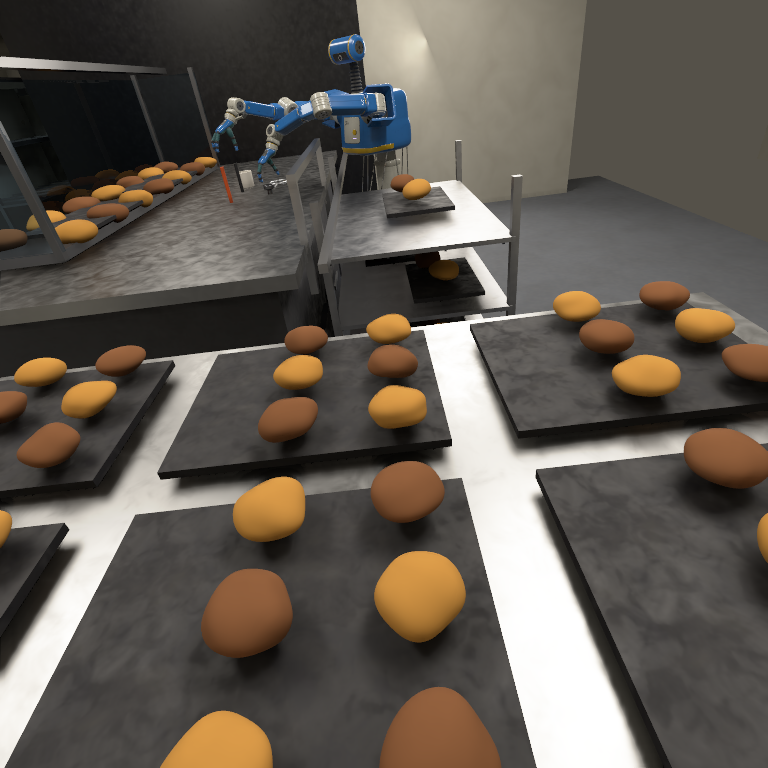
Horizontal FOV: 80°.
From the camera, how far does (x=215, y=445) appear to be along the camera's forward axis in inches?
28.74

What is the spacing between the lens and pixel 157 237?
203.0 centimetres

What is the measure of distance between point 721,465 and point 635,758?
1.012 ft

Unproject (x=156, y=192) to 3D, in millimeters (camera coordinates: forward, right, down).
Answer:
(2623, -1313, -1105)

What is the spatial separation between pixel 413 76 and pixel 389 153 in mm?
2870

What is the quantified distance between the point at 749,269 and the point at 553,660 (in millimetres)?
3905

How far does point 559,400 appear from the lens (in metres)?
0.727

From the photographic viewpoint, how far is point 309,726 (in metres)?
0.394

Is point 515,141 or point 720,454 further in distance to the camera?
point 515,141

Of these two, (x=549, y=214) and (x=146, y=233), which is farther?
(x=549, y=214)

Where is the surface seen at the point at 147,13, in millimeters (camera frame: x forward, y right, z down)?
(3797, -1976, -3095)

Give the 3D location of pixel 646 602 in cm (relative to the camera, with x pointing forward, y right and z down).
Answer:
(44.9, 25.9, 21.6)

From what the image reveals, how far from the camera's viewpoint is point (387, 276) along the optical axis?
2.273 metres

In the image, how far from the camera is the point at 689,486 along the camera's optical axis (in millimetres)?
559

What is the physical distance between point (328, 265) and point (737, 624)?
128.2cm

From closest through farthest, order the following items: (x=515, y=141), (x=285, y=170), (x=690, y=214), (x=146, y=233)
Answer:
1. (x=146, y=233)
2. (x=285, y=170)
3. (x=690, y=214)
4. (x=515, y=141)

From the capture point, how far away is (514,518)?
588mm

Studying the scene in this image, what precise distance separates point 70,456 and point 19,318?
3.493ft

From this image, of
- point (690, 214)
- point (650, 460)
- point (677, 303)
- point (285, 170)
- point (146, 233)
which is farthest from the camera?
point (690, 214)

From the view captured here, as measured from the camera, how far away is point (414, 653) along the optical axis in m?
0.434

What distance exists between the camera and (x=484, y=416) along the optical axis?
30.14 inches

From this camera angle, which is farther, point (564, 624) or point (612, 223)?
point (612, 223)

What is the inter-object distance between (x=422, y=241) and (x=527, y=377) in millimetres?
1121
